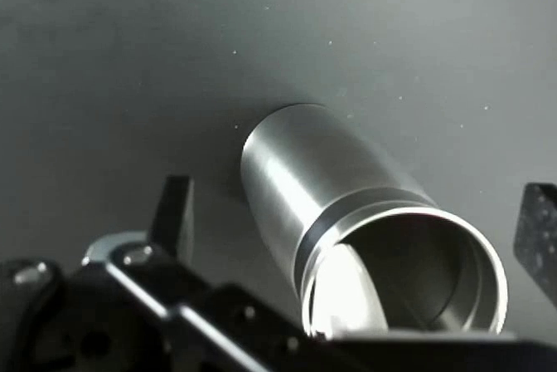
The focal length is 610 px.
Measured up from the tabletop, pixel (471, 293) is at 8.5 inches.
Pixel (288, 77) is 0.0 inches above the tabletop.
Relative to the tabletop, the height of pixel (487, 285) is 8.9 inches.
